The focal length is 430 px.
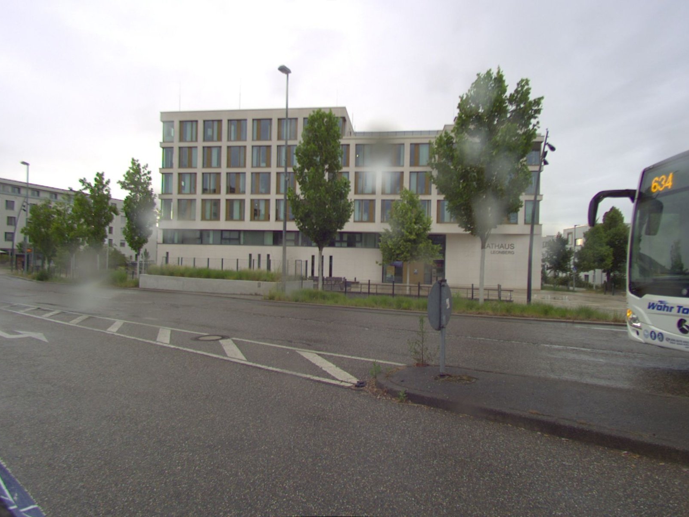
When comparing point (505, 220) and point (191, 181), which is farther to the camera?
point (191, 181)

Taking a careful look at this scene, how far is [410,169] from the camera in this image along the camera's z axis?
50792 mm

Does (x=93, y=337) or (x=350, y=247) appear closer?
(x=93, y=337)

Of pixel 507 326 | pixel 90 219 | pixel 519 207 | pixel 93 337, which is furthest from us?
pixel 90 219

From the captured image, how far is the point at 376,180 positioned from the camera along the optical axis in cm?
5128

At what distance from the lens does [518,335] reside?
9.13 m

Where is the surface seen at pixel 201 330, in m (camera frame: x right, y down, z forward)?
(-3.31, 1.62, 9.89)

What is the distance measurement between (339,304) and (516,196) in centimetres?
704

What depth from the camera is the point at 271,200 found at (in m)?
52.8

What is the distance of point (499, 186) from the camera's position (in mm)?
14065

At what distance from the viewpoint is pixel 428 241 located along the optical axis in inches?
1149

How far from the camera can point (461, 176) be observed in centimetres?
1439

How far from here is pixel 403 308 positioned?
46.9 ft

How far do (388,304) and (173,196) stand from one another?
46.5 meters

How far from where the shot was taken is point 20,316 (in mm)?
12601

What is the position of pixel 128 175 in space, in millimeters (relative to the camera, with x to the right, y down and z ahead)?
(-12764, -4745, 25162)

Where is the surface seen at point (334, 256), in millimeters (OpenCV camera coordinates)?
(-1234, -195, 53038)

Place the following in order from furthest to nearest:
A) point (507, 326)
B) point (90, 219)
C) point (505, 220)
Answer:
point (90, 219) → point (505, 220) → point (507, 326)

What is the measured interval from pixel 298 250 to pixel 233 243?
840 centimetres

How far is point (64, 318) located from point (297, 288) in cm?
1015

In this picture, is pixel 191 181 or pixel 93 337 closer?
pixel 93 337

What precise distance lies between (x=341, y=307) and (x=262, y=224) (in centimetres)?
3954

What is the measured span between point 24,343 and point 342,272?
4523cm
